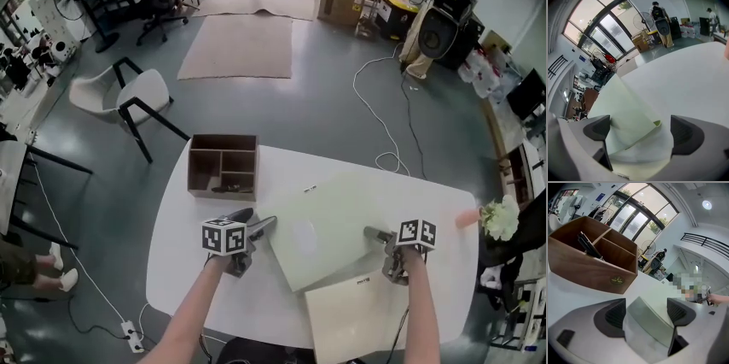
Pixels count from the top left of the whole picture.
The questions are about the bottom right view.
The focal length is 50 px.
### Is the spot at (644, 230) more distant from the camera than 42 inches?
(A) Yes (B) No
(A) Yes

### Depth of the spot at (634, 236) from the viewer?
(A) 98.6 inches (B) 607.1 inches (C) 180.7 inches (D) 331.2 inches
(A) 98.6 inches

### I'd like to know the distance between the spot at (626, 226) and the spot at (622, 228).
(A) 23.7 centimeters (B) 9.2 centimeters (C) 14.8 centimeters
(A) 23.7 centimeters

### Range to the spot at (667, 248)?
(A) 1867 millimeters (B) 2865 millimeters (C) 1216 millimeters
(B) 2865 millimeters

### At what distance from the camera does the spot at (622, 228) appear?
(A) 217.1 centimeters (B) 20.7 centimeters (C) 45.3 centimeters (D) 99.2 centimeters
(A) 217.1 centimeters

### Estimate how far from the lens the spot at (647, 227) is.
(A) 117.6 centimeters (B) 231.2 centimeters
(B) 231.2 centimeters

